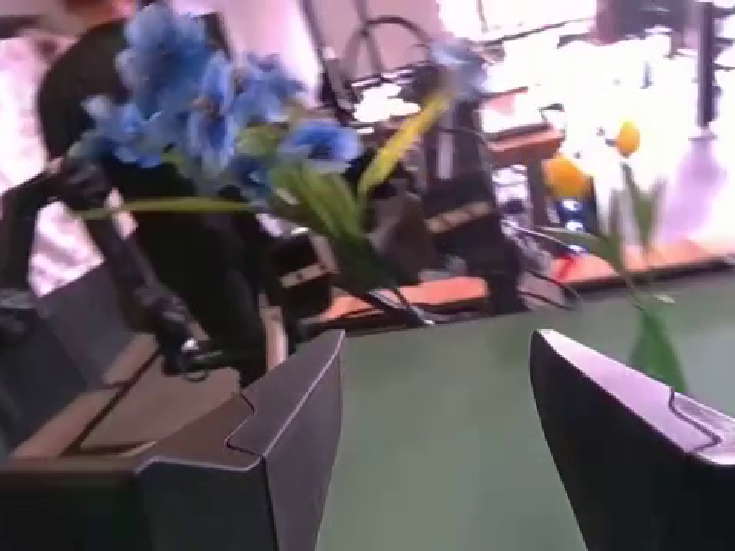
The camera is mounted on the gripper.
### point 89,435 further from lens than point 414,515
yep

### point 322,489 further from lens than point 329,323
nope

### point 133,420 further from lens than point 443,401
yep

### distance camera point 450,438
600 mm

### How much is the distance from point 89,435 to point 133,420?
214 mm

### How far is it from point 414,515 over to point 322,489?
496 mm

